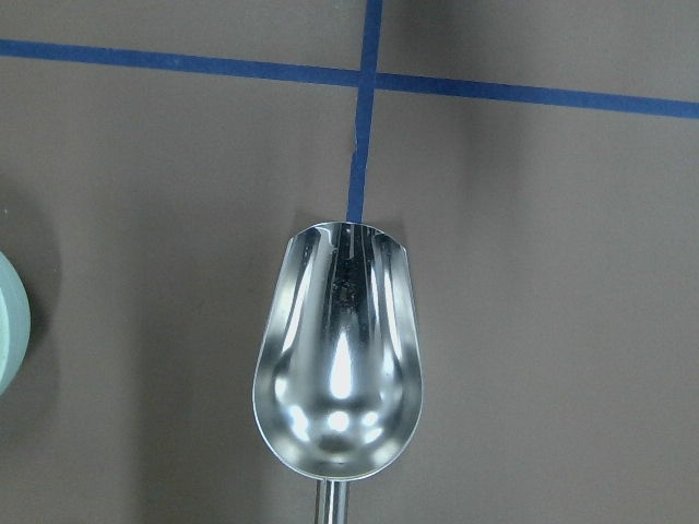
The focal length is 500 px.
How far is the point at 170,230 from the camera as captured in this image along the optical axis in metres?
0.319

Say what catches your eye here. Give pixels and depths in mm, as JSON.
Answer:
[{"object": "empty metal scoop", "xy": [336, 372], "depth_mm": 291}]

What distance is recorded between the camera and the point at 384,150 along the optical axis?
12.43 inches

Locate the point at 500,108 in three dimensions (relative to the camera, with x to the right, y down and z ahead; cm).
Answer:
(9.3, -9.4, 31.4)

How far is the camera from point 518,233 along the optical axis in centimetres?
32.0

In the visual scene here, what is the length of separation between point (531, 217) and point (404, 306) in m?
0.099

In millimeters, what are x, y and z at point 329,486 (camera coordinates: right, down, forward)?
(-14, 144, 321)

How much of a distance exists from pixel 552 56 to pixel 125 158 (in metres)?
0.273

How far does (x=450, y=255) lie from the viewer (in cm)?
32.0

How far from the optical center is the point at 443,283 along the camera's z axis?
1.055 ft

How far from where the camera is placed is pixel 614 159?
316mm

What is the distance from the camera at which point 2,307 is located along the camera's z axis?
27.5cm

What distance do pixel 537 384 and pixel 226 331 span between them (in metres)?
0.204

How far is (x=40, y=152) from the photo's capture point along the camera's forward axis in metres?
0.315

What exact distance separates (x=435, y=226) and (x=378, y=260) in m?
0.045
